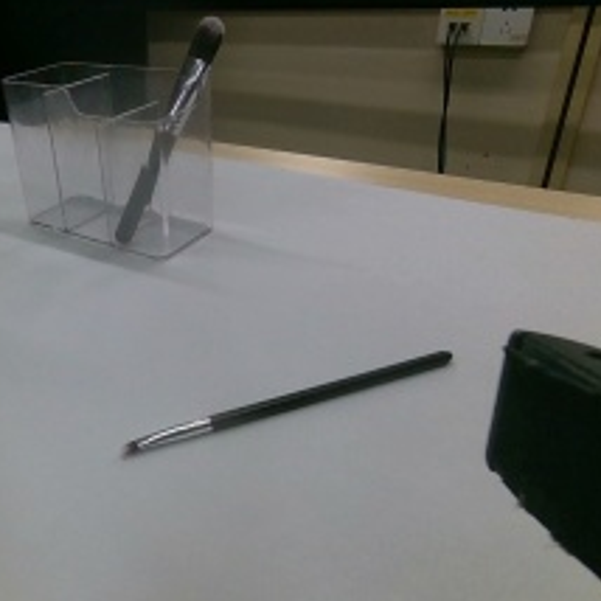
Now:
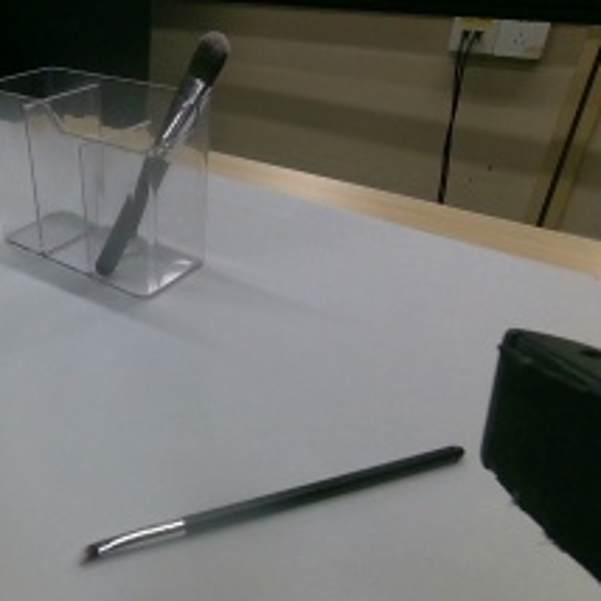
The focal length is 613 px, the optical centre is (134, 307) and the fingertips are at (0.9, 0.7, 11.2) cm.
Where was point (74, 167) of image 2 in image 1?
[91, 146]
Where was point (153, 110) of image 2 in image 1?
[159, 93]
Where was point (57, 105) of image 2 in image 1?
[74, 91]
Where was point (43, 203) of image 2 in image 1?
[65, 186]
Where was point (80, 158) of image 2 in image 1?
[96, 138]
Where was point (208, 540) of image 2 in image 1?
[230, 436]
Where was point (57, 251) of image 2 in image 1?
[79, 227]
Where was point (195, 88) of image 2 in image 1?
[196, 68]
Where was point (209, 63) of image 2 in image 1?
[206, 44]
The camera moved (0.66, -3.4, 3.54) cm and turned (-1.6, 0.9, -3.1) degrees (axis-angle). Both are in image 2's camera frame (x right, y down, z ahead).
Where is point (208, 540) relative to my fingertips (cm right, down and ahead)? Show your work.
Match in image 1: (230, 436)
Lens distortion: small
Corrected for the turn = (230, 436) rotated by (1.6, -0.9, 3.1) degrees = (213, 423)
Disparity in y = 423 − 540 = -117 px
Pixels from centre = 423 − 307 = 116 px
Depth = (focal length × move down − pixels from centre × move ahead) / disparity = (613 × (-3.4) − 116 × 3.54) / (-117) = (-2084.2 − 410.64) / (-117) = -2494.84 / (-117) = 21.3 cm
Right of the camera = (x − centre x) × depth / focal length = (208 − 134) × 21.3 / 613 = 2.6 cm
Down from the camera = (y − centre y) × depth / focal length = (540 − 307) × 21.3 / 613 = 8.1 cm
Offset = (right, down, depth) − fingertips = (2.6, 8.1, 21.3) − (0.9, 0.7, 11.2) = (1.7, 7.4, 10.1) cm
Between the fingers? no
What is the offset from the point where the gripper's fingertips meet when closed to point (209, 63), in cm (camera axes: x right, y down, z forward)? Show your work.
Match in image 1: (206, 44)
Lens distortion: small
Corrected for the turn = (206, 44) rotated by (1.6, -0.9, 3.1) degrees = (212, 28)
Disparity in y = 28 − 63 = -35 px
Pixels from centre = 28 − 307 = -279 px
Depth = (focal length × move down − pixels from centre × move ahead) / disparity = (613 × (-3.4) − (-279) × 3.54) / (-35) = (-2084.2 − (-987.66)) / (-35) = -1096.54 / (-35) = 31.3 cm
Right of the camera = (x − centre x) × depth / focal length = (209 − 134) × 31.3 / 613 = 3.8 cm
Down from the camera = (y − centre y) × depth / focal length = (63 − 307) × 31.3 / 613 = -12.5 cm
Offset = (right, down, depth) − fingertips = (3.8, -12.5, 31.3) − (0.9, 0.7, 11.2) = (2.9, -13.2, 20.1) cm
Between the fingers? no
